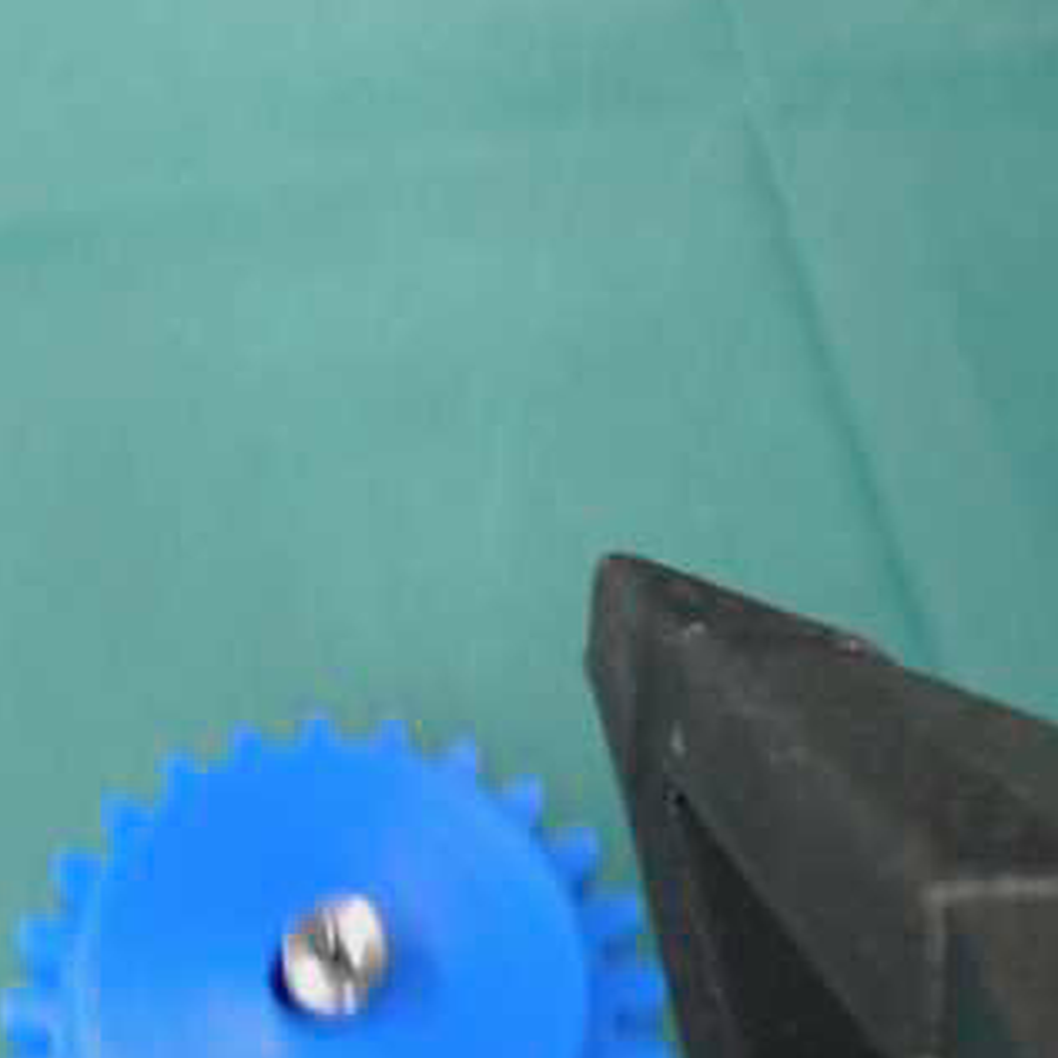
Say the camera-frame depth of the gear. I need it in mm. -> 241
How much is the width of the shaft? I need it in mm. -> 13
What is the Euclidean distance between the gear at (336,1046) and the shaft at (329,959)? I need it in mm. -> 10
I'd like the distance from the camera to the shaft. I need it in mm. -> 238
